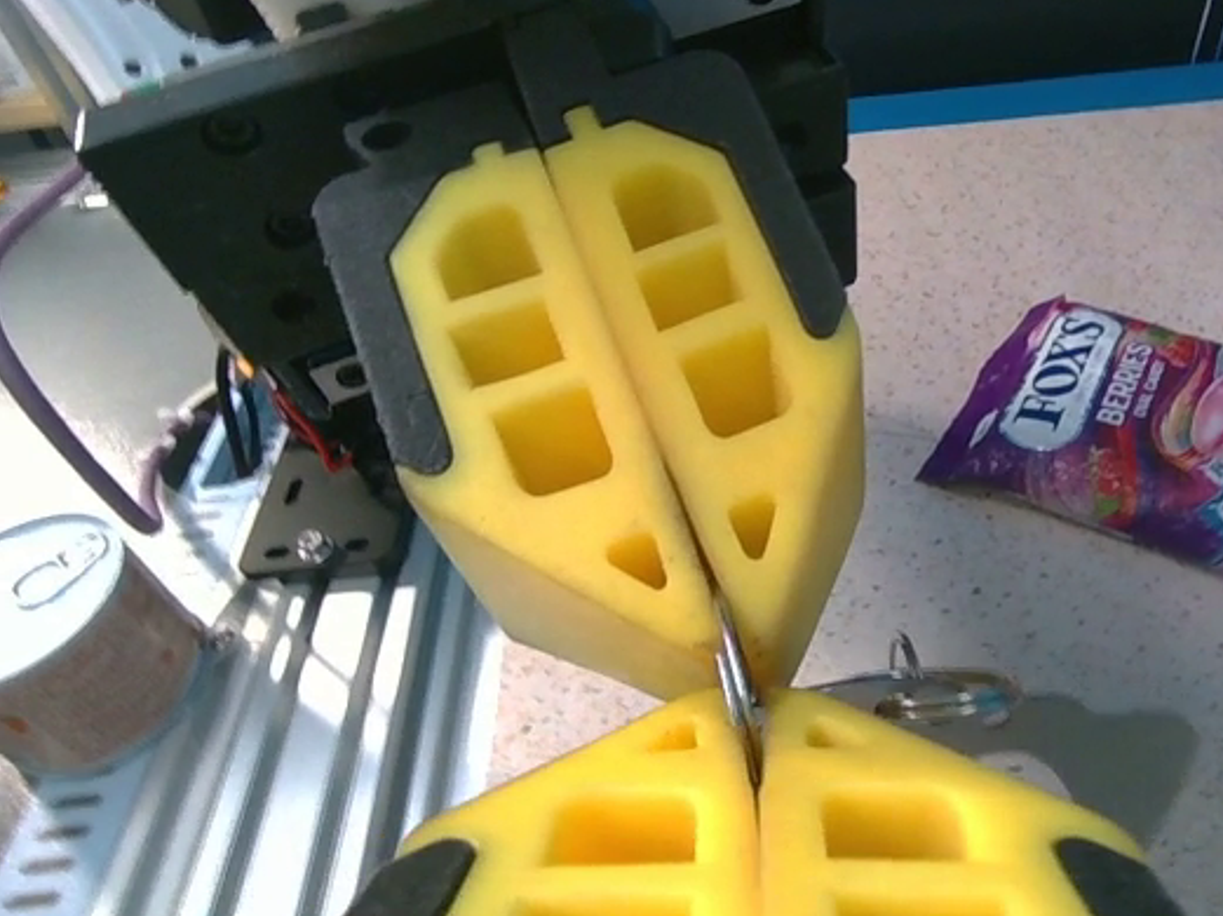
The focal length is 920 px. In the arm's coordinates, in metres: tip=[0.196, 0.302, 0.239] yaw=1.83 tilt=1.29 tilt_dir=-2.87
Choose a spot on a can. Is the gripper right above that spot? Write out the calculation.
Can: pixel (97, 647)
Spot straight below the gripper: (759, 738)
Offset right in the image: about -0.231 m
Offset up in the image: about 0.125 m
Image right, in the arm's axes = (cos(yaw), sin(yaw)) = (cos(1.83), sin(1.83)) = (-0.256, 0.967)
Image up, in the arm's axes = (-sin(yaw), cos(yaw)) = (-0.967, -0.256)
Move = offset right * image right + offset up * image up = -0.231 * (-0.256, 0.967) + 0.125 * (-0.967, -0.256) = (-0.062, -0.255) m
Target = tip + move = (0.196, 0.302) + (-0.062, -0.255) = (0.134, 0.047) m
Distance to move = sqrt((-0.062)^2 + (-0.255)^2) = 0.262 m
Lined up (within 0.02 m)? 0.262 >= 0.02, so no
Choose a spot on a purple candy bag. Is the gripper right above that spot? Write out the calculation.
Purple candy bag: pixel (1181, 445)
Spot straight below the gripper: (759, 738)
Offset right in the image: about 0.169 m
Offset up in the image: about 0.220 m
Image right, in the arm's axes = (cos(yaw), sin(yaw)) = (cos(1.83), sin(1.83)) = (-0.256, 0.967)
Image up, in the arm's axes = (-sin(yaw), cos(yaw)) = (-0.967, -0.256)
Move = offset right * image right + offset up * image up = 0.169 * (-0.256, 0.967) + 0.220 * (-0.967, -0.256) = (-0.256, 0.107) m
Target = tip + move = (0.196, 0.302) + (-0.256, 0.107) = (-0.060, 0.409) m
Distance to move = sqrt((-0.256)^2 + 0.107^2) = 0.277 m
Lined up (within 0.02 m)? 0.277 >= 0.02, so no
